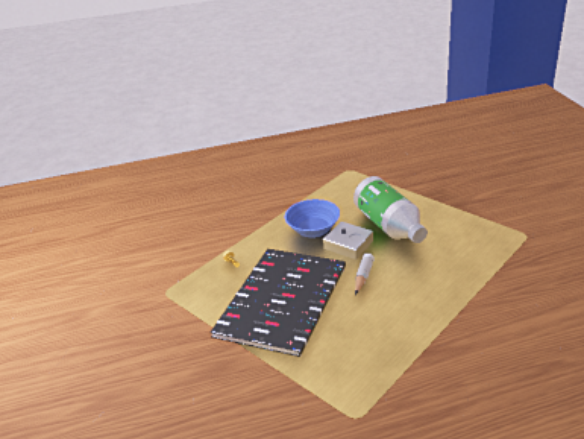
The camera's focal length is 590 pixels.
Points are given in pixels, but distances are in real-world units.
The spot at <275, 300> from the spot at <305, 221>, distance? 0.221 m
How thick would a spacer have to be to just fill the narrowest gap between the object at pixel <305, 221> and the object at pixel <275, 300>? 0.044 m
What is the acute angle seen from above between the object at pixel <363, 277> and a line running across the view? 71°
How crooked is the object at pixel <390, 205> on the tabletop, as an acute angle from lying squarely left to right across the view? 64°
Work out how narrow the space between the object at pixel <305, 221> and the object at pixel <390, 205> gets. 0.033 m
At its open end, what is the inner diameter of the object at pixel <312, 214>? 0.092 m
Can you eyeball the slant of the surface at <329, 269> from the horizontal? 1°
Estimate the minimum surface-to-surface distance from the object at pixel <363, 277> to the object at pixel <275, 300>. 0.026 m
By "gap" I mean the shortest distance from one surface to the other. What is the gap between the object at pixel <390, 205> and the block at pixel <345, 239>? 0.016 m
